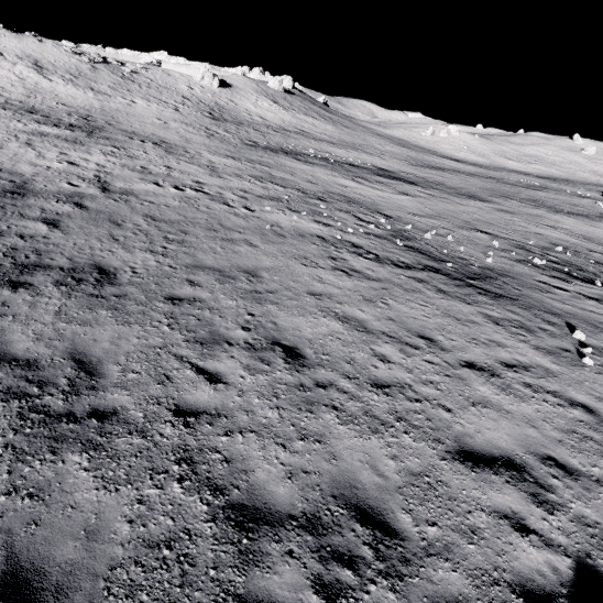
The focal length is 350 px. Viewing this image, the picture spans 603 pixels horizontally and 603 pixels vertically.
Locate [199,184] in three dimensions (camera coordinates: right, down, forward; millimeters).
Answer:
(-5612, -6500, 19828)

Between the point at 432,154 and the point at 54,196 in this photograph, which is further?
the point at 432,154

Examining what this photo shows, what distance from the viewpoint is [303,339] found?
29.2 ft

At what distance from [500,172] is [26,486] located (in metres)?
76.5

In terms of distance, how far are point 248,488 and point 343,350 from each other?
4.27 m

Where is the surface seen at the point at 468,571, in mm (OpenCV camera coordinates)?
(2300, 3716, 4719)

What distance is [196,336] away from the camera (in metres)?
8.28

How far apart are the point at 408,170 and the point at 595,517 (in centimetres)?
4199

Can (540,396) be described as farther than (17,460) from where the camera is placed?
Yes

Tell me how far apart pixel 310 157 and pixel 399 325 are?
30.1 metres

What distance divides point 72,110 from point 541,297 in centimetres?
3835

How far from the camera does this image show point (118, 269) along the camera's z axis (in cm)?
1049

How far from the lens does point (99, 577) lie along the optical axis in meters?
4.01

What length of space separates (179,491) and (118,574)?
114cm

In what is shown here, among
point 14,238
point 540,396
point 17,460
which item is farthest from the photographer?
point 14,238

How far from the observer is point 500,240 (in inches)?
830

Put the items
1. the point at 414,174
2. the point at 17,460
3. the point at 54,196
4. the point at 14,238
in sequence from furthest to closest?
the point at 414,174
the point at 54,196
the point at 14,238
the point at 17,460

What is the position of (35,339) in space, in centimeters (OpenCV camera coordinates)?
(-538, 77, 730)

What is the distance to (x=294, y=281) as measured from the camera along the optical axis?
11.7m

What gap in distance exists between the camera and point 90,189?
633 inches

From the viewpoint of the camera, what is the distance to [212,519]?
4.77 metres

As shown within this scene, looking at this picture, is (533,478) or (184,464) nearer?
(184,464)

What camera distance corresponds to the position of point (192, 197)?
17.6 meters
